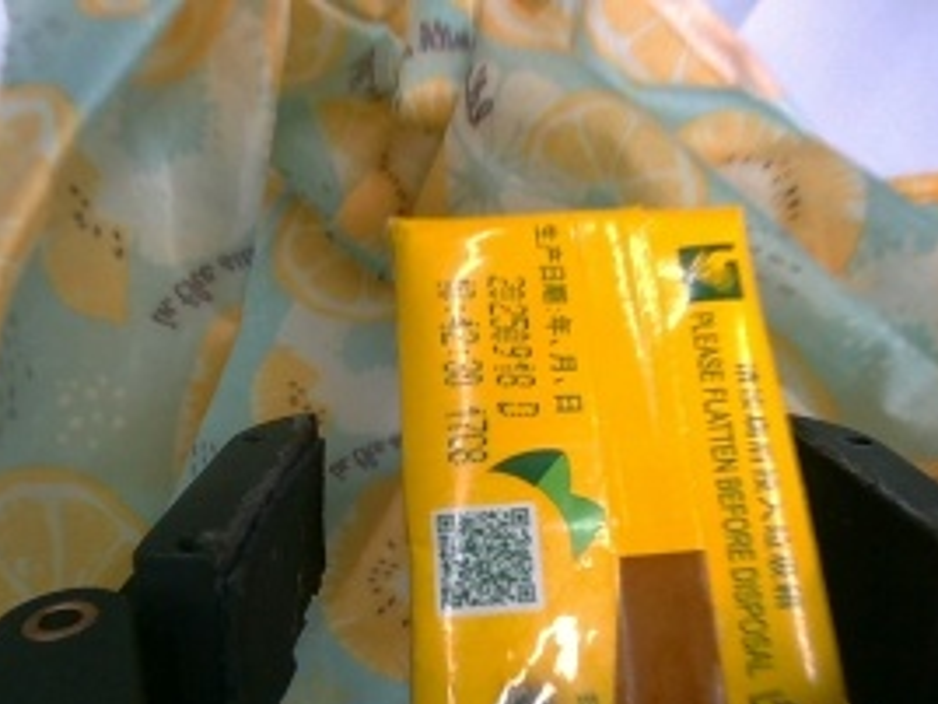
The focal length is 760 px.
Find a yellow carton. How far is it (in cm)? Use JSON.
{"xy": [624, 527], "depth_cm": 8.2}
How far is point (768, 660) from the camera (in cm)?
6.5
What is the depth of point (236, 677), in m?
0.070
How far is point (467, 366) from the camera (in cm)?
7.5
